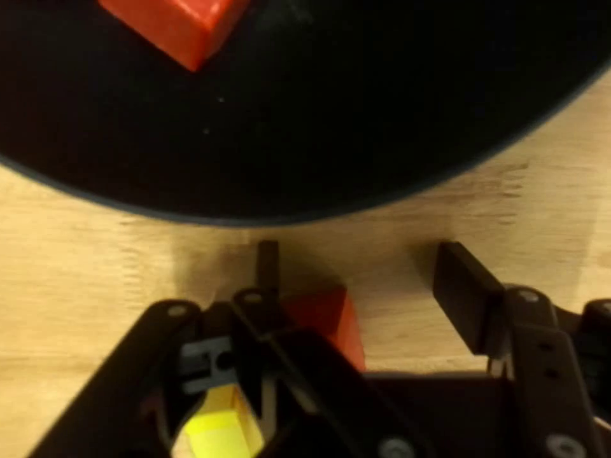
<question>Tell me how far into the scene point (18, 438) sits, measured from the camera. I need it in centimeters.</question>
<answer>18.2 cm.</answer>
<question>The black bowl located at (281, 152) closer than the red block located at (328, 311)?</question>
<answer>Yep.</answer>
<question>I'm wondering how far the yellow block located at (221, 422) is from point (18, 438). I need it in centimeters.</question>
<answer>9.6 cm.</answer>
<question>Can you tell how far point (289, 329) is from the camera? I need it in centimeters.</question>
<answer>10.1 cm.</answer>
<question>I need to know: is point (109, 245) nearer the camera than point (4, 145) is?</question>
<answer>Nope.</answer>
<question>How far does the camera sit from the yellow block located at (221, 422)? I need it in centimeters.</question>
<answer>15.0 cm.</answer>
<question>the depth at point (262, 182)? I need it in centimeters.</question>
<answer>10.1 cm.</answer>
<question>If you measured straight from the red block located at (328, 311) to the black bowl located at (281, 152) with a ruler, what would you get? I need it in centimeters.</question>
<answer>6.5 cm.</answer>
